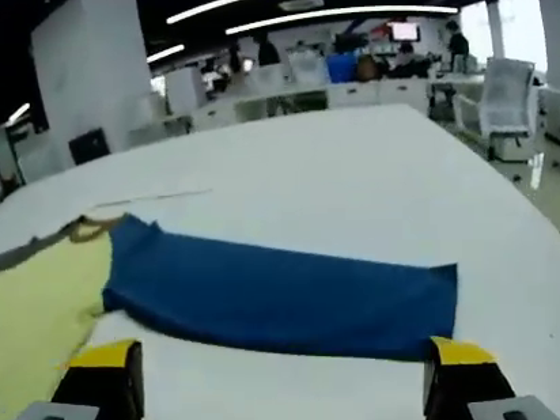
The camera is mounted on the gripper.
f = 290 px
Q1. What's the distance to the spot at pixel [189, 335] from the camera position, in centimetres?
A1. Roughly 19.4 centimetres

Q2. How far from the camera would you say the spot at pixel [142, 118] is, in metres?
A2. Roughly 2.534 metres

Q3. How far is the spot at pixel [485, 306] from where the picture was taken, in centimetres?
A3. Roughly 15.7 centimetres

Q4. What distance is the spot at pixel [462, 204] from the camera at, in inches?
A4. Roughly 11.0 inches

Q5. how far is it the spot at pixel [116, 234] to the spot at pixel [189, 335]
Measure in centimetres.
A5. Roughly 25.3 centimetres

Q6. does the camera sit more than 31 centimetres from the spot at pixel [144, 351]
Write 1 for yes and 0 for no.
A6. 0

